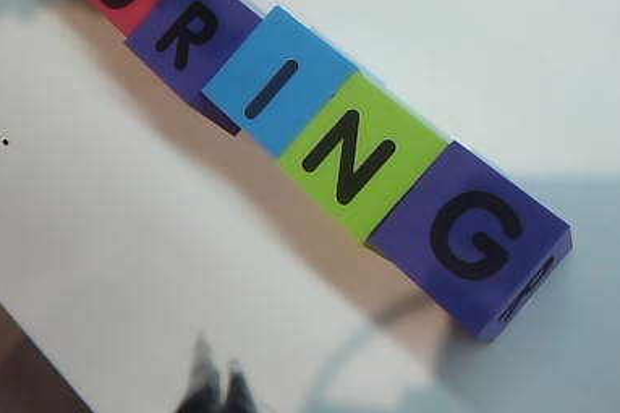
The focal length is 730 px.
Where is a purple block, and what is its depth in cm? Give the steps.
Location: (468, 235)
Opposite edges: (428, 292), (517, 187)
Span in the image = sqrt((517 - 428)^2 + (292 - 187)^2) = 138 px
Actual span: about 4.9 cm
Depth = focal length * actual span / span in the image = 730 * 4.9 / 138 = 25.9 cm
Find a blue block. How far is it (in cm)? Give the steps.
Location: (282, 76)
Opposite edges: (239, 124), (317, 35)
Span in the image = sqrt((317 - 239)^2 + (124 - 35)^2) = 118 px
Actual span: about 5.0 cm
Depth = focal length * actual span / span in the image = 730 * 5.0 / 118 = 30.9 cm
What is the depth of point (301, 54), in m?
0.309
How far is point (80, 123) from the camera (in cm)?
40.2
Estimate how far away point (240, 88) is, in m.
0.314
